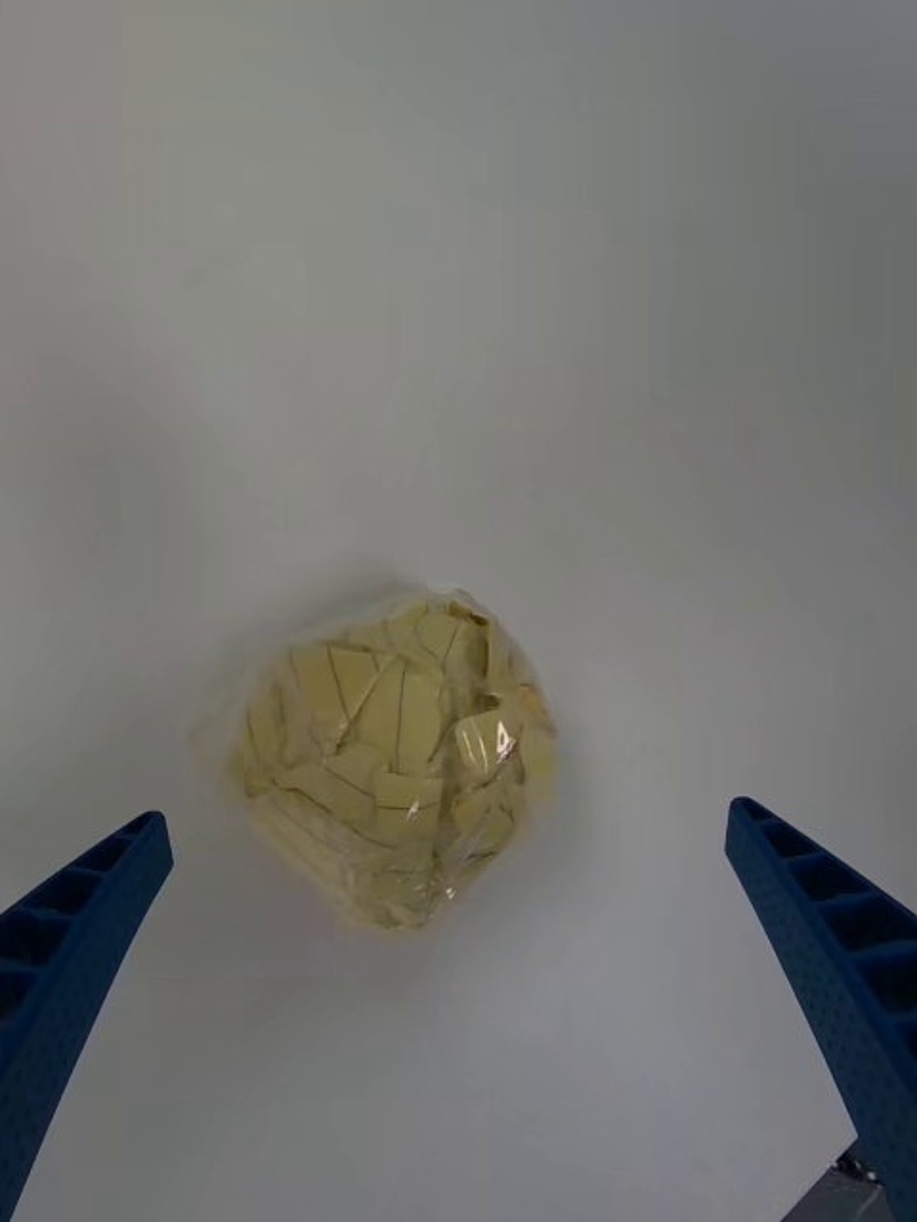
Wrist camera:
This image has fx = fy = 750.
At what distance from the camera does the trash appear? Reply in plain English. Somewhere near 13.0 cm.
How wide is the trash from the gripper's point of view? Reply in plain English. 5.8 cm
